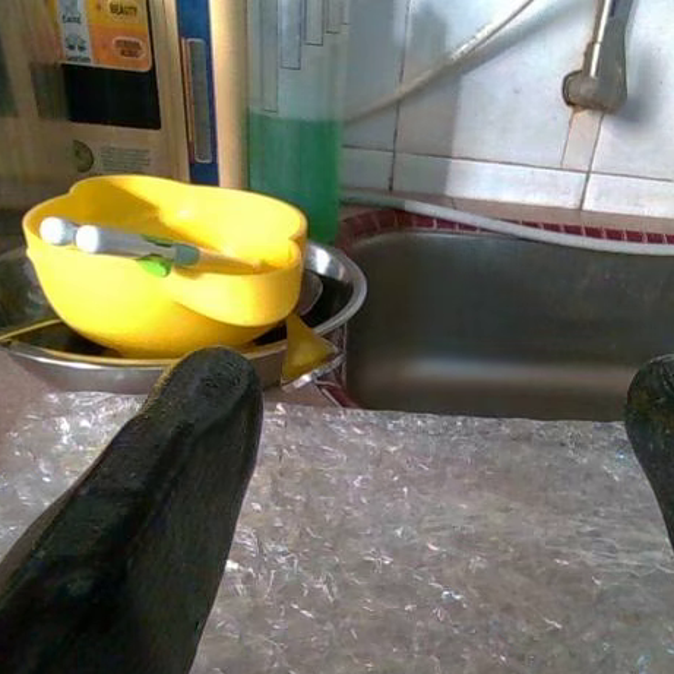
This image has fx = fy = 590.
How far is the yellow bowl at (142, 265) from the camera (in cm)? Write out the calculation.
Actual span ~ 9.6 cm
Edges: (29, 254), (301, 282)
Span in pixels = sqrt((301 - 29)**2 + (282 - 254)**2) = 273 px
Depth = focal length * actual span / span in pixels = 590 * 9.6 / 273 = 20.7 cm
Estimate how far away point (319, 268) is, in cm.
29.6
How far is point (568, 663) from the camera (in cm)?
12.7
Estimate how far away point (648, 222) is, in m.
0.562
